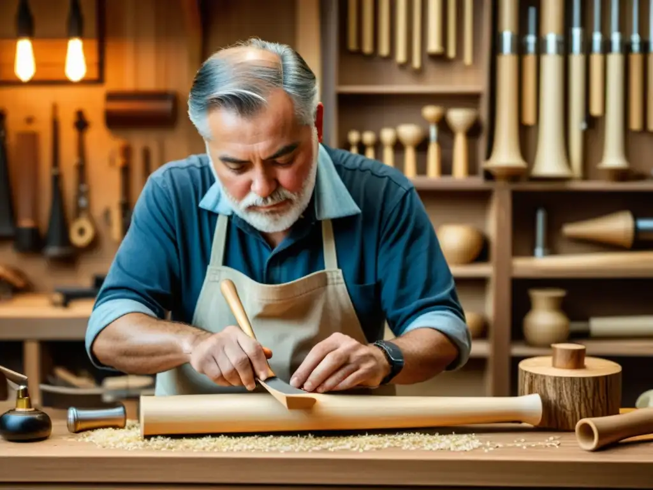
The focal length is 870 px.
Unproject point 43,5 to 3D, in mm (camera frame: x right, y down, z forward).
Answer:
(-1500, -1267, 4582)

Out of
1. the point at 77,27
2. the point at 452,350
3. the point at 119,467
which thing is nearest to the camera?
the point at 119,467

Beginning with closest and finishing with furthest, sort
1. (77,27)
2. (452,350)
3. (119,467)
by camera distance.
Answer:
(119,467) < (452,350) < (77,27)

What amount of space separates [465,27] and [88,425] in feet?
10.3

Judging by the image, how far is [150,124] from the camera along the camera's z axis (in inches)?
180

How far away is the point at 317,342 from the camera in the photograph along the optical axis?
2273mm

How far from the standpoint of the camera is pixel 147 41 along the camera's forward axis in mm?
4613

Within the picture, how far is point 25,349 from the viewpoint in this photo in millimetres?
4160

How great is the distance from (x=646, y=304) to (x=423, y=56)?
1720 mm

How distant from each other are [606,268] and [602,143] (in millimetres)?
663

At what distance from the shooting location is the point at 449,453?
1690mm

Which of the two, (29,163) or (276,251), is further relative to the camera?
(29,163)

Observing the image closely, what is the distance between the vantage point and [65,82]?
462cm

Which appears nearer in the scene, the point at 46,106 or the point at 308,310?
the point at 308,310

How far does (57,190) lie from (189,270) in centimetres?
249

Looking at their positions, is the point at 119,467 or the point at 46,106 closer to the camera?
the point at 119,467

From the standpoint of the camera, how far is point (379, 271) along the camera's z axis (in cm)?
232

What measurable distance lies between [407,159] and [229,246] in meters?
2.19

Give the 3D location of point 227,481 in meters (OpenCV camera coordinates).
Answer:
(-0.19, 0.45, 1.65)

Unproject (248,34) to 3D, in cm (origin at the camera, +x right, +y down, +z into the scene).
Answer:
(-41, -111, 457)

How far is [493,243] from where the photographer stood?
4.26 meters

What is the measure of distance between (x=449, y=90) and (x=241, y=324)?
2.57 m

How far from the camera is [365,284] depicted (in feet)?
7.63
